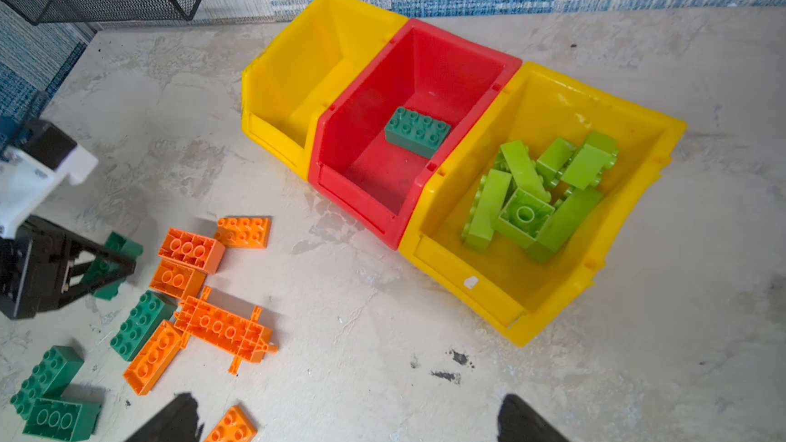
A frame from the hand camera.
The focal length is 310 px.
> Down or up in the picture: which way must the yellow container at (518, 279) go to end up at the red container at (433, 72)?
Up.
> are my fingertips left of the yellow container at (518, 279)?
Yes.
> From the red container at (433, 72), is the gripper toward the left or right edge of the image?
Left.
